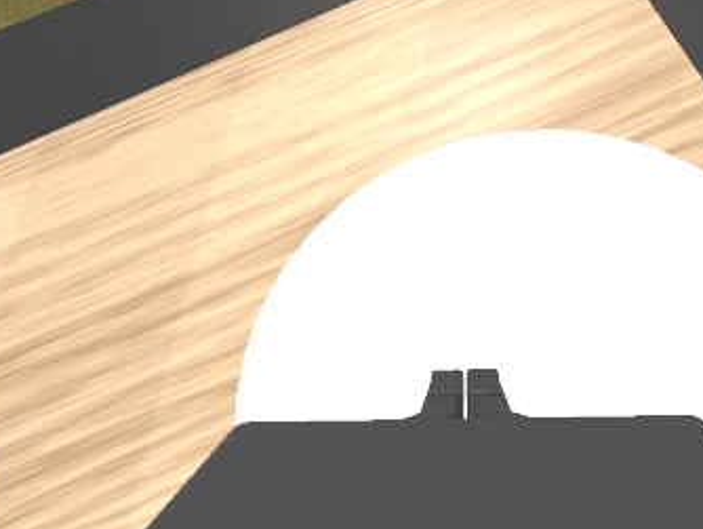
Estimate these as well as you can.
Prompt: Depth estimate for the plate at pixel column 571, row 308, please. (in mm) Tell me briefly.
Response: Roughly 199 mm from the viewpoint.

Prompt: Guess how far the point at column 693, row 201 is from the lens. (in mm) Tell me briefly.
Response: 187 mm, roughly.

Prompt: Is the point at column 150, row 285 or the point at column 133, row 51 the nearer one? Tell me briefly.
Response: The nearer one is the point at column 150, row 285.

